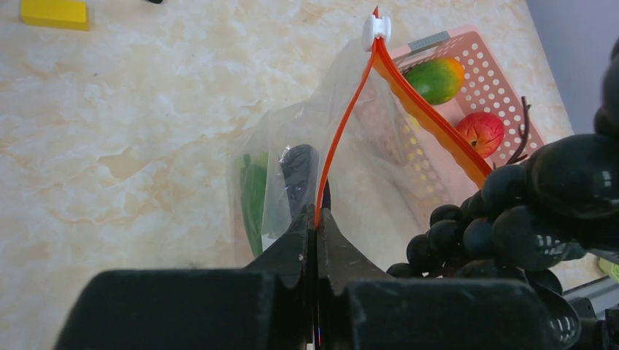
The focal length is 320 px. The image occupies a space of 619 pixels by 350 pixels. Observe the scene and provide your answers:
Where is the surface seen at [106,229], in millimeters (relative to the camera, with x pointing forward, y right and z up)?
(281, -188, -49)

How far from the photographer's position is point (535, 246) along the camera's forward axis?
0.107 metres

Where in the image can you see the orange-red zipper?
[343,124]

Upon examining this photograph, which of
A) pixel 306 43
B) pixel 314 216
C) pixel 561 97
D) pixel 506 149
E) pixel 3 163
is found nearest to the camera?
pixel 314 216

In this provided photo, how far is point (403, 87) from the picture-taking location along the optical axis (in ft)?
0.479

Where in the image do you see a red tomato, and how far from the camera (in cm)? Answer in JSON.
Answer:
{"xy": [482, 133], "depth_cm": 43.3}

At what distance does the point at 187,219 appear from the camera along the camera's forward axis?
310mm

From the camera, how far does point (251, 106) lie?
368 mm

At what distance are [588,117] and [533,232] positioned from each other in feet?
2.413

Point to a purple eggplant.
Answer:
[298, 176]

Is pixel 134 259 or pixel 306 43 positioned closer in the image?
pixel 134 259

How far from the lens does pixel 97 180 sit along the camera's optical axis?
0.289 meters

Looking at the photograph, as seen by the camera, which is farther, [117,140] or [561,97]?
[561,97]

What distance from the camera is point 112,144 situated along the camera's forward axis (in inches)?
11.87

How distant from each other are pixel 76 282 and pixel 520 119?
0.551 meters

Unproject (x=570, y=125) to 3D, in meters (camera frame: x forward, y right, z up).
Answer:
(0.629, 0.516, 0.100)

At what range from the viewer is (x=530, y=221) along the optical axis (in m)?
0.109

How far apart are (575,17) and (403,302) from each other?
88.9 centimetres

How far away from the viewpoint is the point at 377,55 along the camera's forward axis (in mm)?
144

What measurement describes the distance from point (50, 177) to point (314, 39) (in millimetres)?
339

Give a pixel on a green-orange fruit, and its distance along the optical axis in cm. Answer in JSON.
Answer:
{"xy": [433, 79], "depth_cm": 42.0}
